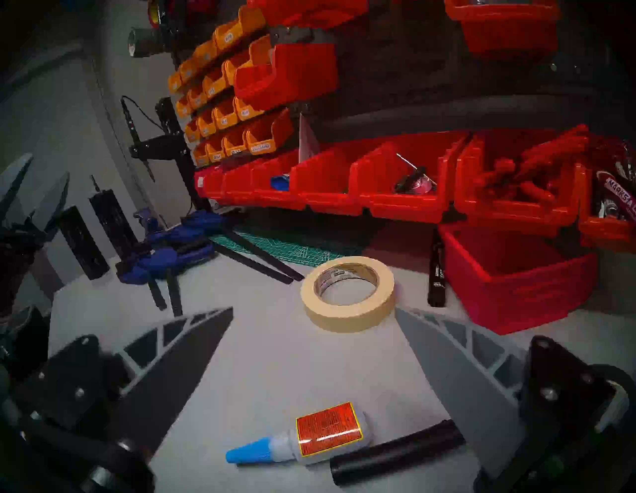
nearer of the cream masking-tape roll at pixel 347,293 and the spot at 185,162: The cream masking-tape roll at pixel 347,293.
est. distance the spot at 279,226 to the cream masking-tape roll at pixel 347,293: 12 inches.
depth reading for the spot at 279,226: 23 inches.
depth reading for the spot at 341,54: 15 inches.
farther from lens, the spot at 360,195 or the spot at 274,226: The spot at 274,226.
